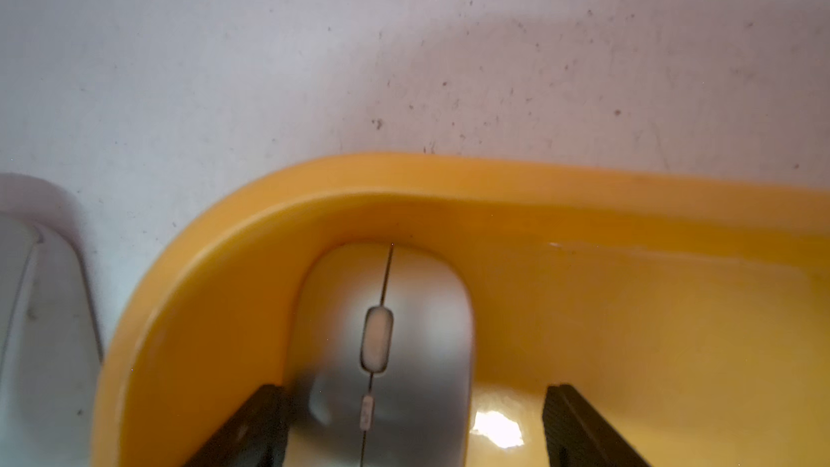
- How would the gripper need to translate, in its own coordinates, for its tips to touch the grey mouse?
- left 1.5 cm, up 0.3 cm, forward 0.7 cm
